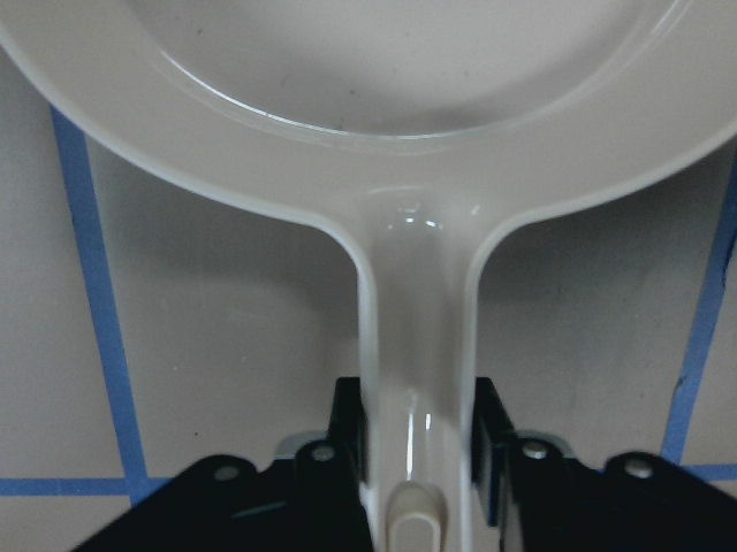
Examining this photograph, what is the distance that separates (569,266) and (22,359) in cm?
21.7

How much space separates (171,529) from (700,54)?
186 millimetres

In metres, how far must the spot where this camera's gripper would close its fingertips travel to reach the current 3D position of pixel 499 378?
0.077

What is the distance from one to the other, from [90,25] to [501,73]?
13.0 centimetres

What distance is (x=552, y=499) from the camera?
8.6cm

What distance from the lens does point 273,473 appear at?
4.19 inches

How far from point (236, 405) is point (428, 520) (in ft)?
0.350

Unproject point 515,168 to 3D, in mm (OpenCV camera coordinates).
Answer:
(43, -33, 170)

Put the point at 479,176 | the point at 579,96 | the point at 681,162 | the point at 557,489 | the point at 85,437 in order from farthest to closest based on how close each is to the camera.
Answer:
the point at 85,437 → the point at 579,96 → the point at 479,176 → the point at 681,162 → the point at 557,489

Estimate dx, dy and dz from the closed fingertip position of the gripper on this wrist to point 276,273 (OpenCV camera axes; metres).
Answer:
(-0.050, -0.039, 0.045)

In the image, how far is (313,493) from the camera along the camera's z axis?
3.49 inches

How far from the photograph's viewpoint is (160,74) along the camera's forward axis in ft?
0.572

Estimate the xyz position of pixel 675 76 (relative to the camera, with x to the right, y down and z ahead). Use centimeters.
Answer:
(9.2, -6.1, 16.6)

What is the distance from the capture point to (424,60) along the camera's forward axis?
0.602ft

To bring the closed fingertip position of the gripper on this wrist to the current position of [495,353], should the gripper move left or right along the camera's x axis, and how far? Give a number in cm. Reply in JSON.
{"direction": "right", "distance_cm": 3.7}

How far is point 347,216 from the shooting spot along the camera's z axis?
153mm

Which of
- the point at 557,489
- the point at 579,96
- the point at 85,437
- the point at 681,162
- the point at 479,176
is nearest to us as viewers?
the point at 557,489

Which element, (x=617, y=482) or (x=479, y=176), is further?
(x=479, y=176)

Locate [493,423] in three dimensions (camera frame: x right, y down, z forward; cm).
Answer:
(2.7, 3.6, 12.8)

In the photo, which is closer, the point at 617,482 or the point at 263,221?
the point at 617,482

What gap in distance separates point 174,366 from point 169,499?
0.129 m

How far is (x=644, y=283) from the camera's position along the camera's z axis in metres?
0.213

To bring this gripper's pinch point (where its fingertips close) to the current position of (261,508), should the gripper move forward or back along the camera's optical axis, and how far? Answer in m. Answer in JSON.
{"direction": "back", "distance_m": 0.058}

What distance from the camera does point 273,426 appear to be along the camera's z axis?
228 mm

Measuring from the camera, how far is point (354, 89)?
18.7cm

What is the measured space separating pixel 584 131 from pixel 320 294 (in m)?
0.109

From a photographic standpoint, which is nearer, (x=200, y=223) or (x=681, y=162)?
(x=681, y=162)
